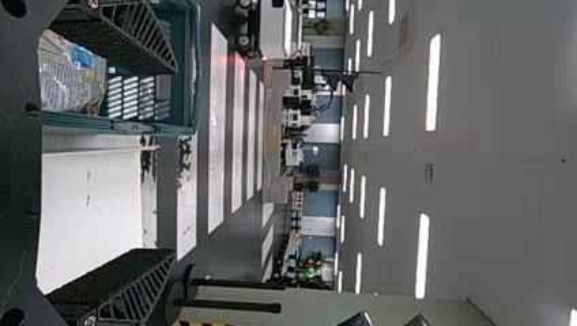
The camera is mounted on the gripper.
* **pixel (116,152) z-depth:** 1.7 feet.
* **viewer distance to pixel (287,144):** 29.4 feet.
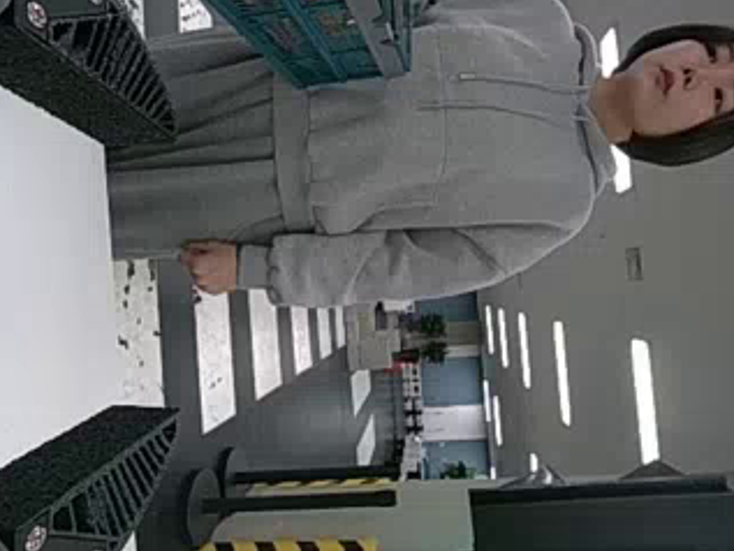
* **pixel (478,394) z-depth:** 33.1 feet.
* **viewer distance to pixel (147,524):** 6.1 feet.
